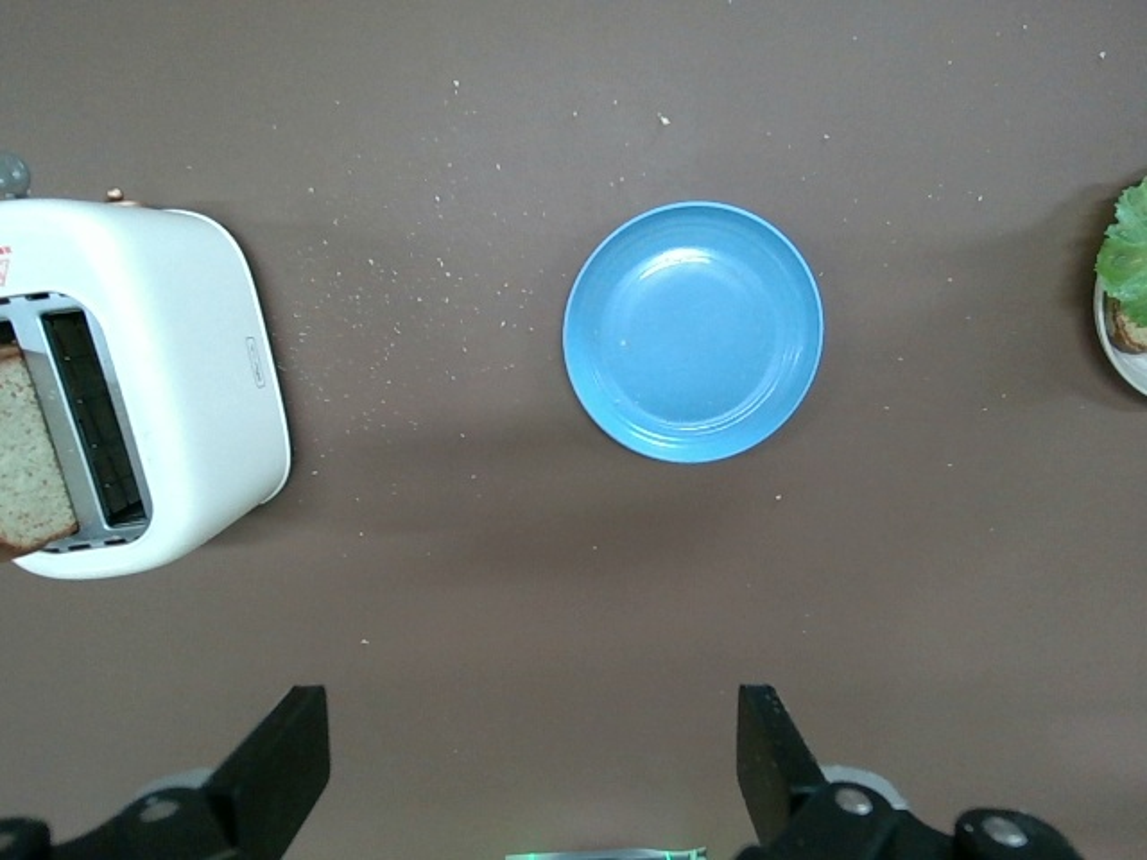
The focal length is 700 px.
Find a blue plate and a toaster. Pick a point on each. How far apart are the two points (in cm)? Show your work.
Blue plate: at (694, 318), depth ≈ 54.1 cm
Toaster: at (129, 303), depth ≈ 38.4 cm
Difference in the image plane ≈ 34.1 cm
Depth difference = 54.1 - 38.4 = 15.7 cm
Total distance = √(difference in the image plane² + depth difference²) = √(34.1² + 15.7²) = 37.5 cm
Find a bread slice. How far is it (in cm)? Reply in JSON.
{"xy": [38, 515], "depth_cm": 38.4}
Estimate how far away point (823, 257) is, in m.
0.538
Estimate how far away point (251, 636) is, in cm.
60.7
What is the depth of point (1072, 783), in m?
0.653
